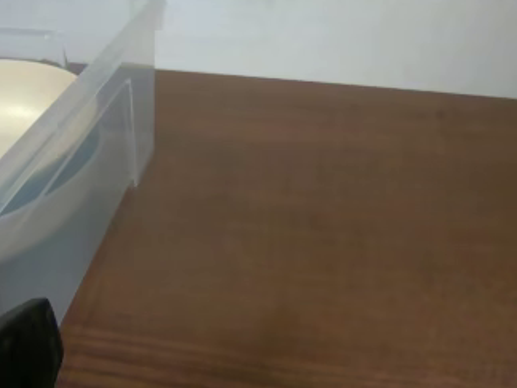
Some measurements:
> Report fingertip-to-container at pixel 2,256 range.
About 17.3 centimetres straight-line.
